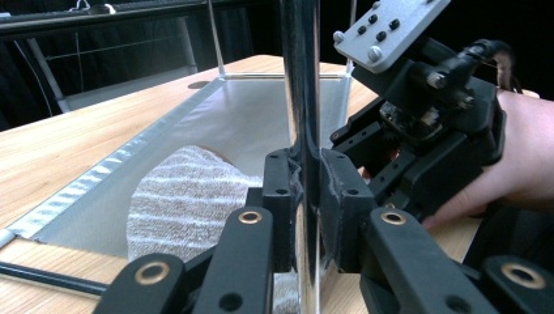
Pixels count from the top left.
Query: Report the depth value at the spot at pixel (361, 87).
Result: around 49.6 cm
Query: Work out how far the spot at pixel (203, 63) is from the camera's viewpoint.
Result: around 206.8 cm
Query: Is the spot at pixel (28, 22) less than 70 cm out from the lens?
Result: no
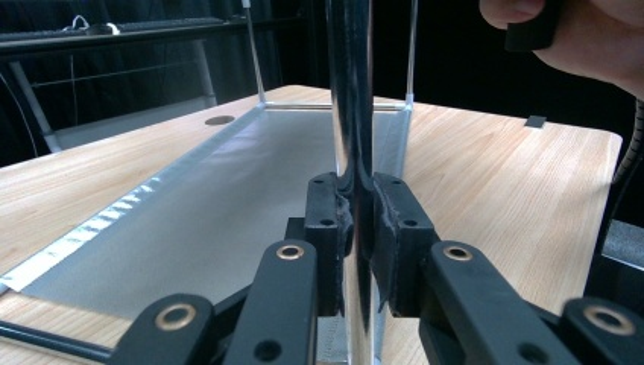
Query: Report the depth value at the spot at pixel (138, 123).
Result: around 163.1 cm
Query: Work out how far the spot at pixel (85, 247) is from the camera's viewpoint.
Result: around 27.2 cm
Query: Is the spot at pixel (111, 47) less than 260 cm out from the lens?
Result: yes
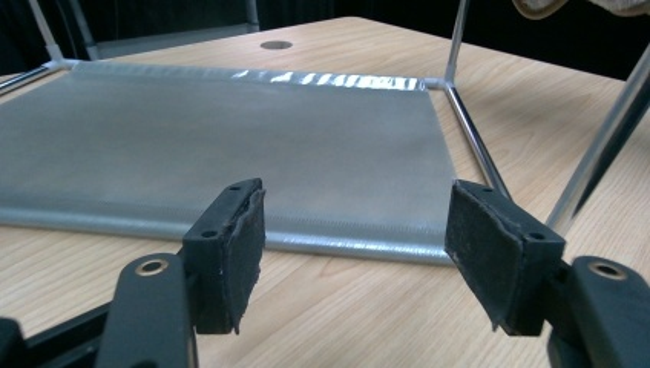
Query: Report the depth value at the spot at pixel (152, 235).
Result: around 19.6 cm
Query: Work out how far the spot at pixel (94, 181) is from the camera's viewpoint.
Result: around 23.6 cm
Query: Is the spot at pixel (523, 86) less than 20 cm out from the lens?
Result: no
